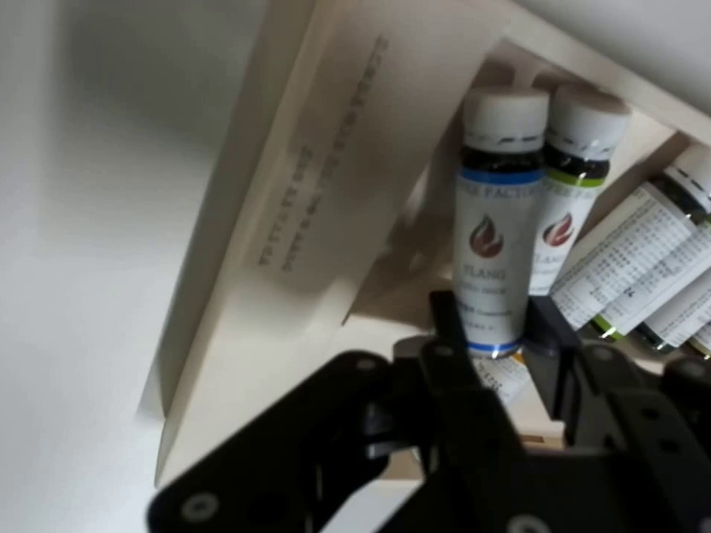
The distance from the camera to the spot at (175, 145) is 15 centimeters.
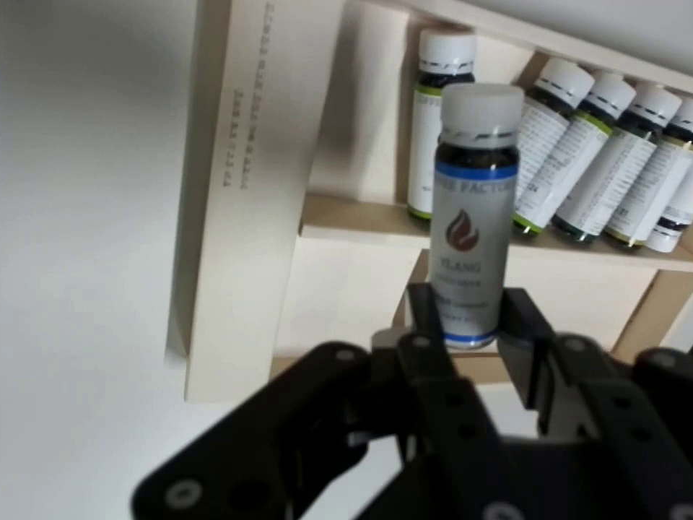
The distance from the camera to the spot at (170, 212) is 22 centimeters.
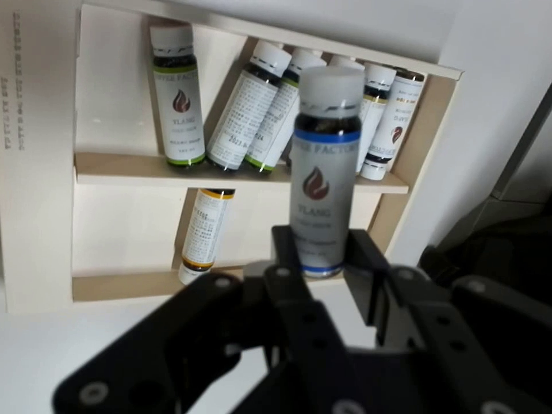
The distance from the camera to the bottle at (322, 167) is 15 centimeters.
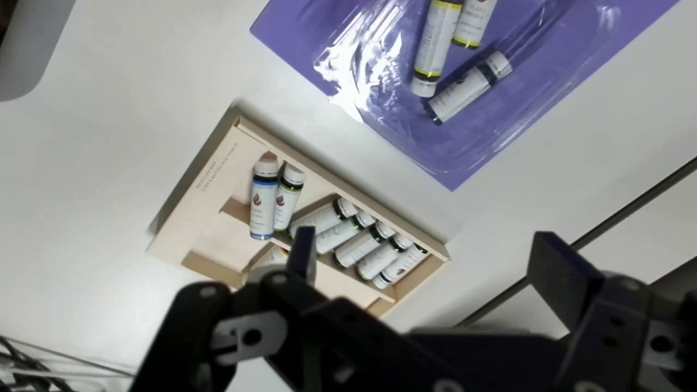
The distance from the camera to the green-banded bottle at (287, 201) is 40 centimeters.
